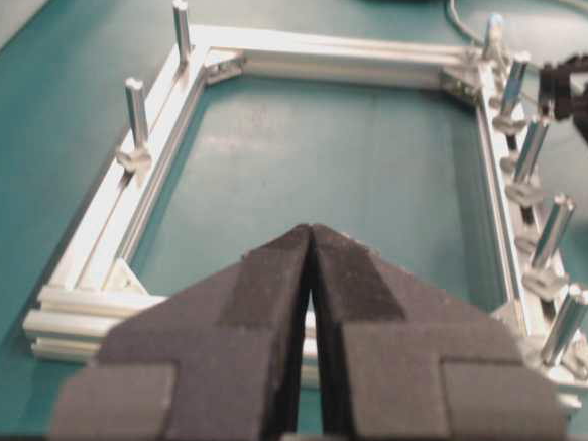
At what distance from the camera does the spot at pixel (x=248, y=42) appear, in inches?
Looks like 23.8 in.
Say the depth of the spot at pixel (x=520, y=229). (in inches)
That's 16.5 in.
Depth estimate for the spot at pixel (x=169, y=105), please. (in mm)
Roughly 525 mm from the viewpoint.
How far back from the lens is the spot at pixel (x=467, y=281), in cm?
The spot at pixel (x=467, y=281) sits about 41.8 cm away.
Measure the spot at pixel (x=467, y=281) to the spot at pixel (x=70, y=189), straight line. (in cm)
approx 29.4 cm
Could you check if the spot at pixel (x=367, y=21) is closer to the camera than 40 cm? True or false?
False.
